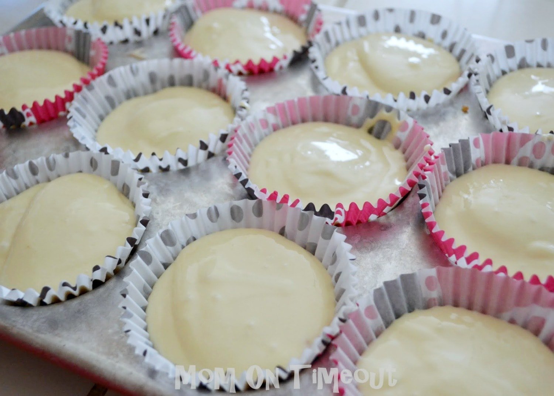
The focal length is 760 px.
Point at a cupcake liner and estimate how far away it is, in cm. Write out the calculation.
Location: (231, 219)
Opposite edges: (123, 297), (349, 246)
Size in pixels = √((349 - 123)² + (297 - 246)²) = 232 px
Actual size ≈ 7.1 cm
Depth = focal length × actual size / size in pixels = 760 × 7.1 / 232 = 23.3 cm
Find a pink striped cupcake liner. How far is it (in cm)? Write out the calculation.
Location: (337, 115)
Opposite edges: (230, 141), (431, 155)
Size in pixels = √((431 - 230)² + (155 - 141)²) = 201 px
Actual size ≈ 7.1 cm
Depth = focal length × actual size / size in pixels = 760 × 7.1 / 201 = 26.8 cm
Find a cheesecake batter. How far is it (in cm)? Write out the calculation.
Location: (239, 302)
Opposite edges: (146, 318), (332, 287)
Size in pixels = √((332 - 146)² + (318 - 287)²) = 189 px
Actual size ≈ 5.5 cm
Depth = focal length × actual size / size in pixels = 760 × 5.5 / 189 = 22.1 cm
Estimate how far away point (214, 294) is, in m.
0.221
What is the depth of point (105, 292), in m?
0.232
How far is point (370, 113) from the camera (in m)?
0.276
